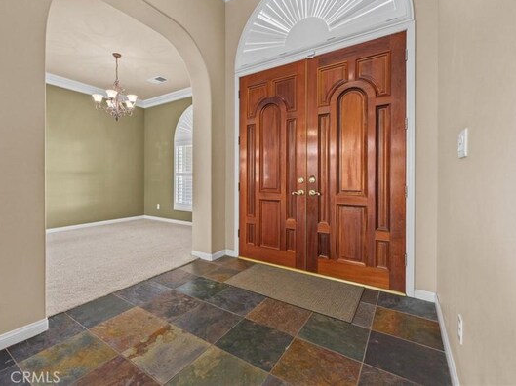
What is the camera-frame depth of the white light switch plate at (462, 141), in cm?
121.0
